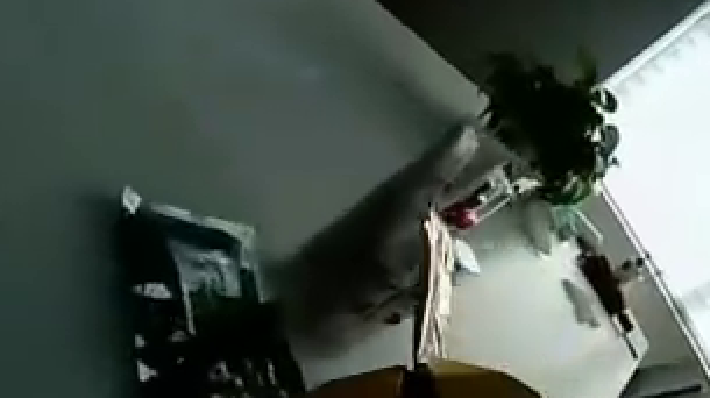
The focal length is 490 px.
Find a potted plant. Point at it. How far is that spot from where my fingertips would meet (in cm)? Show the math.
Where the fingertips would meet: pixel (399, 327), depth ≈ 12.4 cm
Potted plant: pixel (552, 124), depth ≈ 102.9 cm
Forward = object depth − fingertip depth = 102.9 − 12.4 = 90.5 cm
Right of the fingertips ≈ 31.1 cm
Down from the fingertips ≈ -8.0 cm
Total distance = √(forward² + right² + down²) = √(90.5² + 31.1² + (-8.0)²) = 96.0 cm
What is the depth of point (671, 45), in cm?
244.3
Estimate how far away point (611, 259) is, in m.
2.297
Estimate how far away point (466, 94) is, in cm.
160.1
